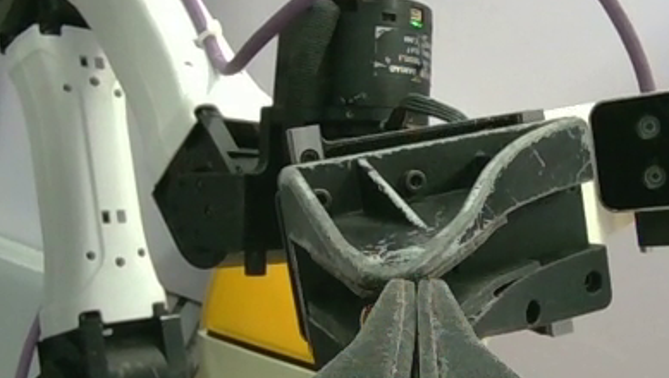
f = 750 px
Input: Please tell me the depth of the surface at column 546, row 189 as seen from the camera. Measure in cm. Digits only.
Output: 22.6
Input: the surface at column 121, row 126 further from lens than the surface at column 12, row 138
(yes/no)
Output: No
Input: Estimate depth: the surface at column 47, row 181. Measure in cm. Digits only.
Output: 49.0
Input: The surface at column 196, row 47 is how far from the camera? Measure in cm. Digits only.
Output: 41.6
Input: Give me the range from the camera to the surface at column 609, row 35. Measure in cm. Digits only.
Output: 69.0
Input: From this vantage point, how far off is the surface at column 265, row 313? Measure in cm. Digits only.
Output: 59.9
